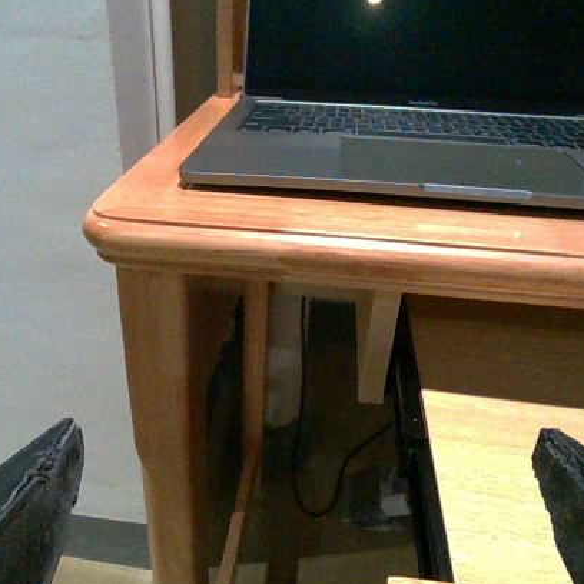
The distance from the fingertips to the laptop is 43.0 centimetres.
